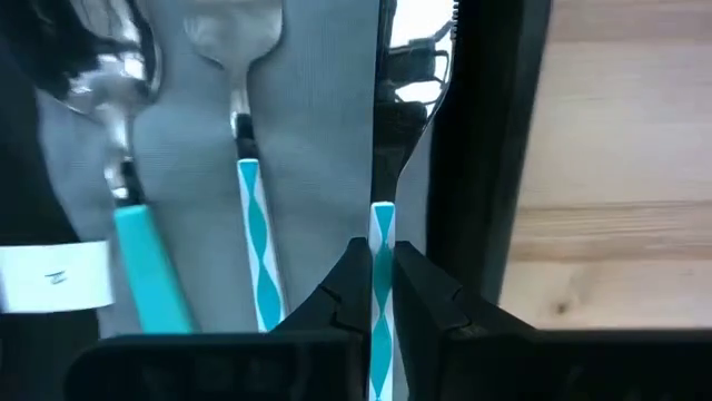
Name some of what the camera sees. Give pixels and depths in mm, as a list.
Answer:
- striped-handled fork (255, 212): 121 mm
- teal-handled spoon (132, 251): 125 mm
- knife (412, 123): 110 mm

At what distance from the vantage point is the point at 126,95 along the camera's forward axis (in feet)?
0.364

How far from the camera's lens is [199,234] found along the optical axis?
0.128 meters

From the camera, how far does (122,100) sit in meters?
0.112

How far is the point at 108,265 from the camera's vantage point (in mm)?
132

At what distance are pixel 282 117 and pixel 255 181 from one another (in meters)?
0.022

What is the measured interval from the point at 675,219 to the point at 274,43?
156 mm

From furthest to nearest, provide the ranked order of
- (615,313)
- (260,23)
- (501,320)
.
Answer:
(615,313)
(260,23)
(501,320)

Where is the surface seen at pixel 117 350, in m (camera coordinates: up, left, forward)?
(-0.014, 0.022, 0.034)

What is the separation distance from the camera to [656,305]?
149 millimetres

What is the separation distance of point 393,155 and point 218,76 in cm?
5.9

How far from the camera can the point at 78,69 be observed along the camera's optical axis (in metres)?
0.108

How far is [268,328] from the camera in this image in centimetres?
13.7

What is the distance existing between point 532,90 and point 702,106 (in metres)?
0.067

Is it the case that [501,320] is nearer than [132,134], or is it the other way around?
[501,320]

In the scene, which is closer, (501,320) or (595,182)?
(501,320)

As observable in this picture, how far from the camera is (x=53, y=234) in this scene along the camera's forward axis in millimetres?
127

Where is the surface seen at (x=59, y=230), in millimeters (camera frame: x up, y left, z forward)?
(-11, 103, 126)
